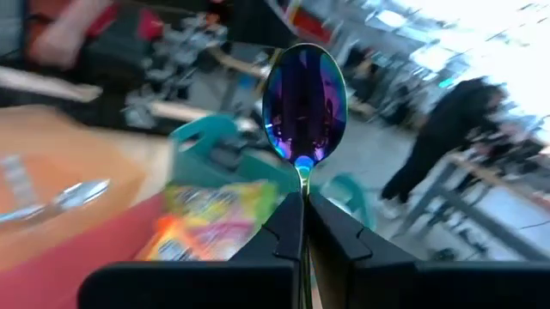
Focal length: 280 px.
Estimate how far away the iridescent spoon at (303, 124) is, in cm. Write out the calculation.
Physical size ≈ 3.3 cm
Opposite edges: (264, 124), (345, 124)
Size in the image = 345 - 264 = 81 px
Distance from the camera = focal length · physical size / size in the image = 280 · 3.3 / 81 = 11.4 cm
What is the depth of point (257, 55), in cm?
219.1
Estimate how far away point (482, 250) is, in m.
2.309
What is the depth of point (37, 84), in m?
0.495
